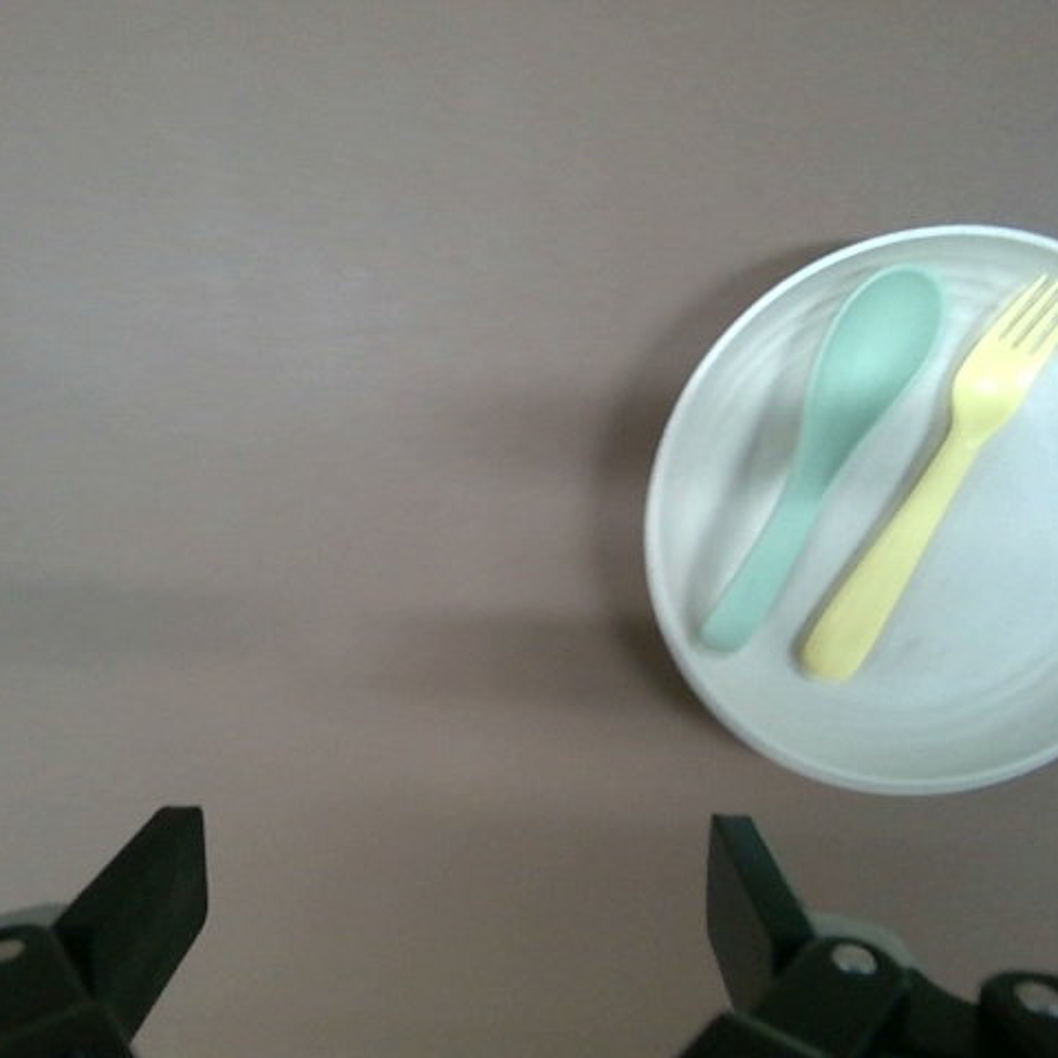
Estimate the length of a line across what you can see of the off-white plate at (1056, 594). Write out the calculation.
Actual size: about 20.2 cm
Edge pixels: (927, 230), (927, 792)
Size in pixels = 792 - 230 = 562 px
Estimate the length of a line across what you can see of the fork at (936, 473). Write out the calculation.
Actual size: about 16.3 cm
Edge pixels: (813, 674), (1056, 280)
Size in pixels = sqrt((1056 - 813)^2 + (674 - 280)^2) = 463 px
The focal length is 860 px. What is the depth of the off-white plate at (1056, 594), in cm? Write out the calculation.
Distance from the camera = focal length * actual size / size in pixels = 860 * 20.2 / 562 = 30.9 cm
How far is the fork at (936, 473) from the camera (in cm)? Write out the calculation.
Distance from the camera = focal length * actual size / size in pixels = 860 * 16.3 / 463 = 30.3 cm
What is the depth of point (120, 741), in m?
0.34
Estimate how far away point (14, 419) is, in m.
0.32
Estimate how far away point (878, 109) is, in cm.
29.7
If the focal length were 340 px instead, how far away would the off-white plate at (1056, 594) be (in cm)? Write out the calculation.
Distance from the camera = focal length * actual size / size in pixels = 340 * 20.2 / 562 = 12.2 cm
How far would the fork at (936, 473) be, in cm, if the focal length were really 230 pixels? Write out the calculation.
Distance from the camera = focal length * actual size / size in pixels = 230 * 16.3 / 463 = 8.1 cm
